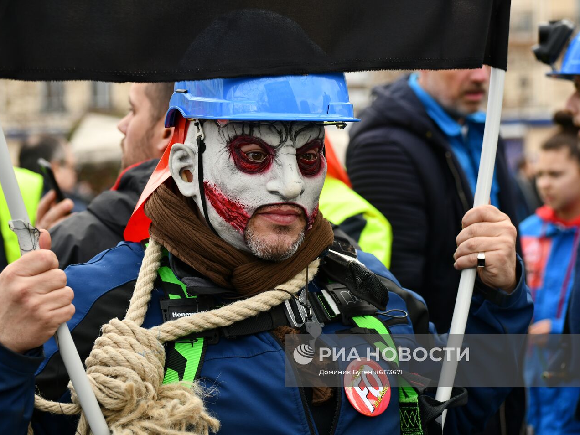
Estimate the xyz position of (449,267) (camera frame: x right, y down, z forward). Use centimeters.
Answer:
(79, 25, 384)

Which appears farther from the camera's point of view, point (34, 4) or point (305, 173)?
point (305, 173)

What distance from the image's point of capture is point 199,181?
234 centimetres

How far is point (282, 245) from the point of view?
2303mm

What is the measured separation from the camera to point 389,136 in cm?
397

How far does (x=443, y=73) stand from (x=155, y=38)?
103 inches

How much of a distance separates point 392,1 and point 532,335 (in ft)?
9.76

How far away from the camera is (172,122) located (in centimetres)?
253

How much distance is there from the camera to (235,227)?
2306mm

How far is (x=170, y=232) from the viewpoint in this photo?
2.33 meters

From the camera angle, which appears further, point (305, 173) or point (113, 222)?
point (113, 222)

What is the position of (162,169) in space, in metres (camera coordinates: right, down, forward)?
(-0.41, -0.16, 2.52)

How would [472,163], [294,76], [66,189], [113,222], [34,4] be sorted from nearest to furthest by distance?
[34,4] < [294,76] < [113,222] < [472,163] < [66,189]

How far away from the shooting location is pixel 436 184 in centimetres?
386

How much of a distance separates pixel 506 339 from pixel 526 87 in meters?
30.0

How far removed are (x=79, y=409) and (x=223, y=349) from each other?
1.41ft

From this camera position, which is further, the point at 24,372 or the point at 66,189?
the point at 66,189

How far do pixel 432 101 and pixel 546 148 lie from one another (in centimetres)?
198

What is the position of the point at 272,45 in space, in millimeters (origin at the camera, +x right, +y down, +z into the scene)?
(-47, -458, 2064)

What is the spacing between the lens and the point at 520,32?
32.2 m

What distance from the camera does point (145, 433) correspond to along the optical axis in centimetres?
201

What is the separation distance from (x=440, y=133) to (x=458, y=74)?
392mm

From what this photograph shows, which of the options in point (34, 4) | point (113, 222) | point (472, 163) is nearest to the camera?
point (34, 4)
